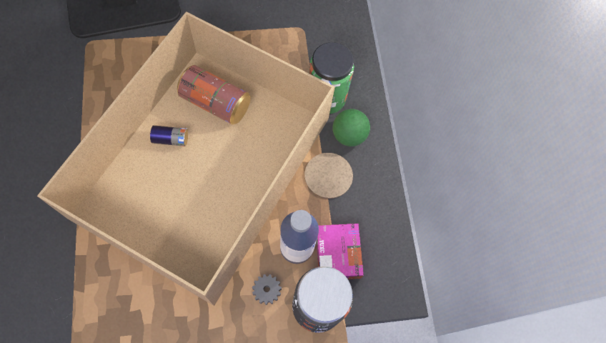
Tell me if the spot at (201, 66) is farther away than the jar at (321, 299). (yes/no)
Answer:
yes
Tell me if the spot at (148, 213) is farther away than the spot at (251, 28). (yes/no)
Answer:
no
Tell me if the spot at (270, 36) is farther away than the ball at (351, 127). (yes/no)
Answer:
yes
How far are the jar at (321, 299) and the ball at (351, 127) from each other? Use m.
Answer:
I'd say 0.324 m.
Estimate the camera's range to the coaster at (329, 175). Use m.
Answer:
0.937 m or so.
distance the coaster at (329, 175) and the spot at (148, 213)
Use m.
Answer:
About 0.325 m apart.
